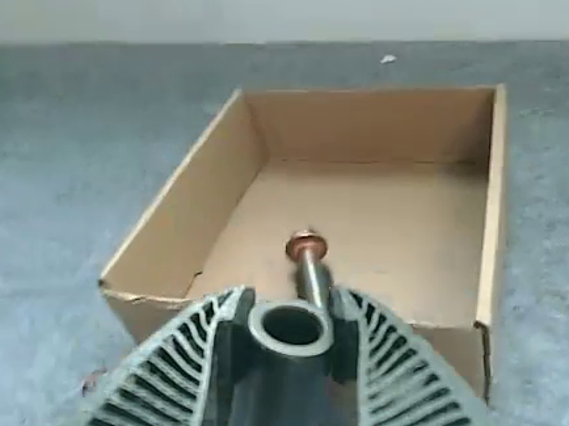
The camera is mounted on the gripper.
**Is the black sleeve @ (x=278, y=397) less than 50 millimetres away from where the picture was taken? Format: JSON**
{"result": false}

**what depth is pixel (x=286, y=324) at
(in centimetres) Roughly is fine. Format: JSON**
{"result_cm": 12}

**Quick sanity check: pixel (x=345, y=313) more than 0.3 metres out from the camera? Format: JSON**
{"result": false}

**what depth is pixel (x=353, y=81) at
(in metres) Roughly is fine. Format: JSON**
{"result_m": 0.44}

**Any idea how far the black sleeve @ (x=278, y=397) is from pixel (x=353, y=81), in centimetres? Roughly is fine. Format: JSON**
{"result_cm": 36}

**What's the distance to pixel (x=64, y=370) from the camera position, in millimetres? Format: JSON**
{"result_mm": 286}

